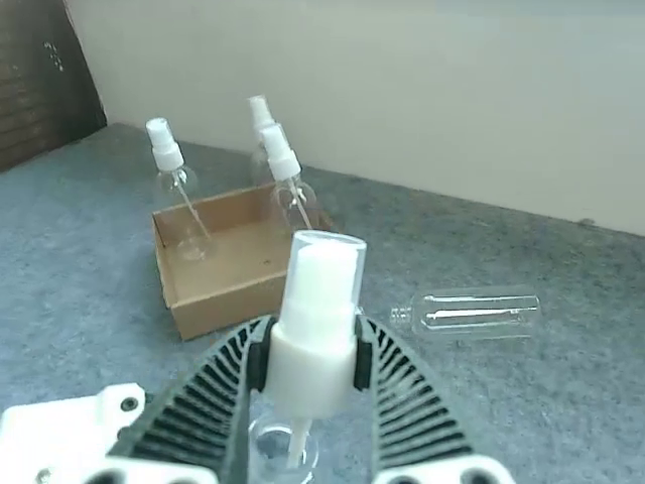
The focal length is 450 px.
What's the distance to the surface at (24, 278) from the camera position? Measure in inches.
17.4
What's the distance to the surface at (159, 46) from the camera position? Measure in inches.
23.9
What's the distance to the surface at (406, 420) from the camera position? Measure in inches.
3.5
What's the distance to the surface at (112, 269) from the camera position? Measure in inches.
17.6
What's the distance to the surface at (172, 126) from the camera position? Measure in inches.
26.9
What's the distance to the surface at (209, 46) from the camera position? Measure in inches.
22.3
